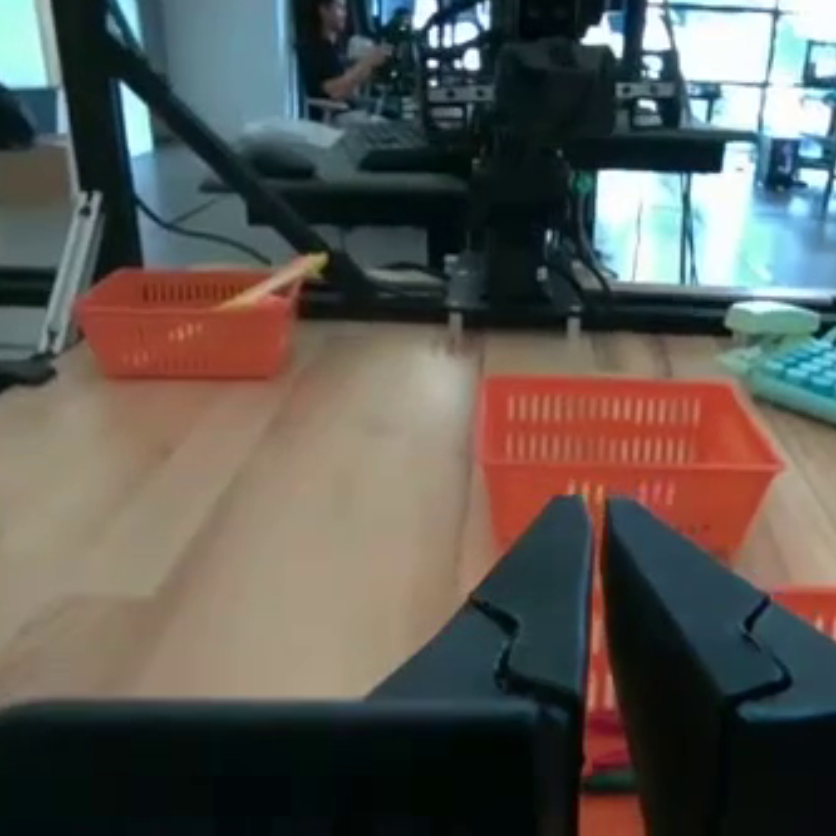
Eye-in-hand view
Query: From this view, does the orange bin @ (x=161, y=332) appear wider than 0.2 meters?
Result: No
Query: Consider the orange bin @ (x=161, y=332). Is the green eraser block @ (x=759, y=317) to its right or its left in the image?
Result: Right
